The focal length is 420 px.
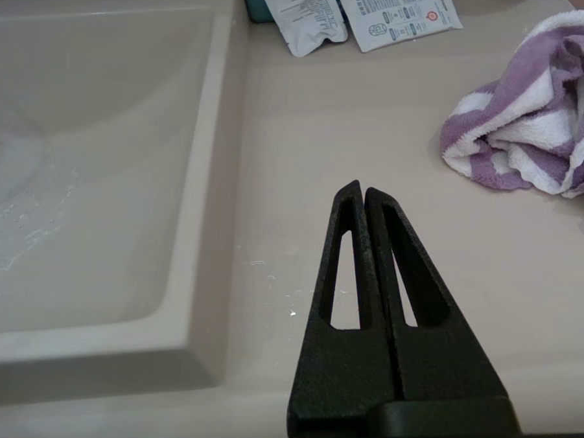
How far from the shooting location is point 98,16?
1.259 feet

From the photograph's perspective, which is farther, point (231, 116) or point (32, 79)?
point (32, 79)

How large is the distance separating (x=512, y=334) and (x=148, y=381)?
0.674ft

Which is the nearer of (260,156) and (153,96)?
(260,156)

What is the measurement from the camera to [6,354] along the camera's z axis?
0.200 meters

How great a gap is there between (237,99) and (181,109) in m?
0.068

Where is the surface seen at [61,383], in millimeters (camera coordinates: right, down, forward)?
(-118, 85, 224)

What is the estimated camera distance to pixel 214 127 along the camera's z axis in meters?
0.280

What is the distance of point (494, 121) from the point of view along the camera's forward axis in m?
0.264

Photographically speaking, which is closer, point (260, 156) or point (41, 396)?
point (41, 396)

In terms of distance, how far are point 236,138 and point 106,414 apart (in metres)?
0.206

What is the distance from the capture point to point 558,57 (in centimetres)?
26.6

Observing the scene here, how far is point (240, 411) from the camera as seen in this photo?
0.227 metres

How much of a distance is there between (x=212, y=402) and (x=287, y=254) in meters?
0.099

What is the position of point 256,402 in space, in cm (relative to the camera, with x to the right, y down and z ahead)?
(-1.8, 10.1, 22.8)

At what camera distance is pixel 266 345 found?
0.806 ft

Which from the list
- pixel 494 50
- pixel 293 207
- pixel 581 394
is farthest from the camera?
pixel 494 50

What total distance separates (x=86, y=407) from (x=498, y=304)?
0.246 metres

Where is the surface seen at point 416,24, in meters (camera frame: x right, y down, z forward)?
(0.125, -0.194, 0.393)

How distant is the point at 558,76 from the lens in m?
0.263

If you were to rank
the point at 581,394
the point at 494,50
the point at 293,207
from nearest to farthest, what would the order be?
1. the point at 581,394
2. the point at 293,207
3. the point at 494,50

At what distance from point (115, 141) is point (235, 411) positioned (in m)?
0.297

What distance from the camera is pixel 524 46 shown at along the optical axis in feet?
0.870
